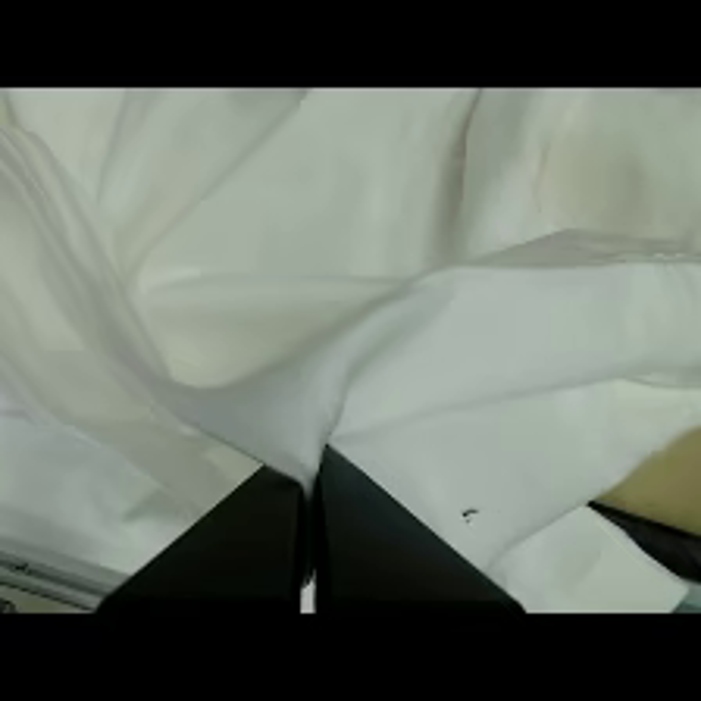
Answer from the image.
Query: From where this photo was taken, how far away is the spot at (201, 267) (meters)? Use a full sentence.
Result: Looking through the camera, the spot at (201, 267) is about 0.376 m away.
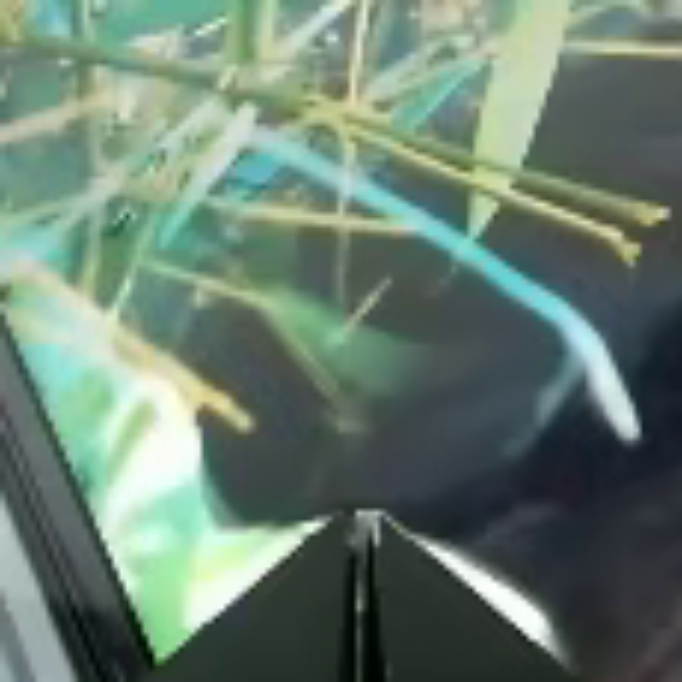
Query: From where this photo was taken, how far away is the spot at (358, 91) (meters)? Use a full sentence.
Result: Looking through the camera, the spot at (358, 91) is about 0.634 m away.
